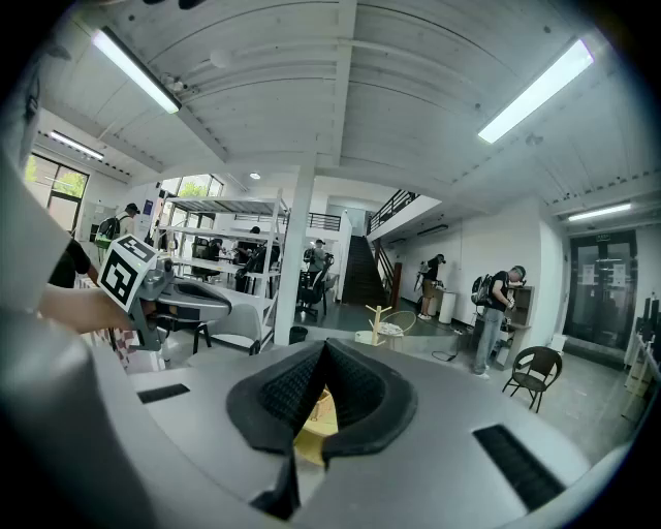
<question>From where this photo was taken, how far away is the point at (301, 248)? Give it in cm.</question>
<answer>211.1</answer>
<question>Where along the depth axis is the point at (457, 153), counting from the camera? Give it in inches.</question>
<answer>56.9</answer>
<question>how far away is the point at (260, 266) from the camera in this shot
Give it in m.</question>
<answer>1.611</answer>
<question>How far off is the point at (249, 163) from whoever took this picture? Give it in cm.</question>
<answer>210.8</answer>
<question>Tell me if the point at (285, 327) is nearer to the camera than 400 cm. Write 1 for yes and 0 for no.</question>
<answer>1</answer>
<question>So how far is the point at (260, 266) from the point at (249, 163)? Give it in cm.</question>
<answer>176.0</answer>
